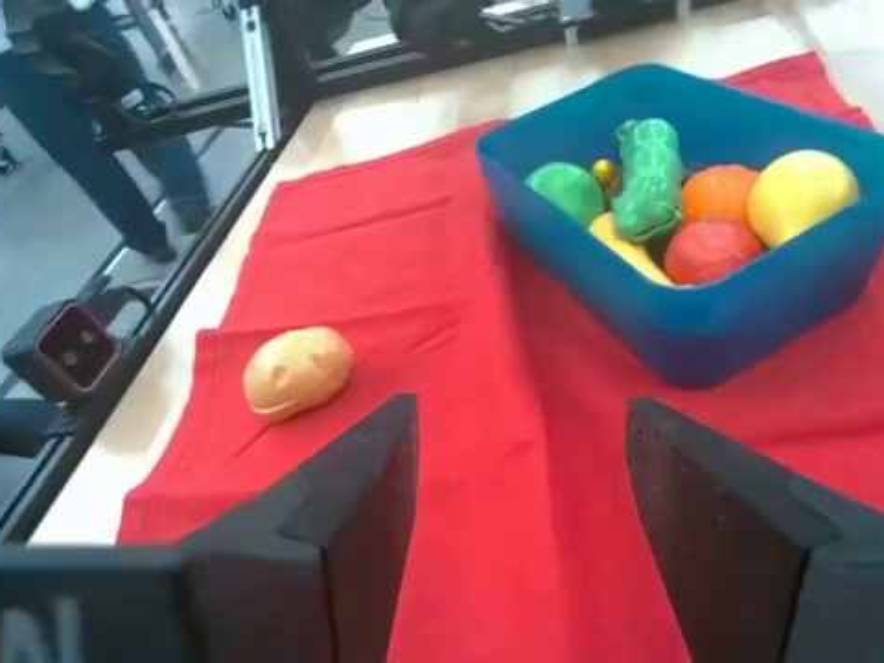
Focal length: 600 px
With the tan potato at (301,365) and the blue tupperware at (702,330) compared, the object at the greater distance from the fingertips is the tan potato.
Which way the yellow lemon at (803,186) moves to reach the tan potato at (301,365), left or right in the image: left.
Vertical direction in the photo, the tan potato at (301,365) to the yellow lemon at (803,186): up.
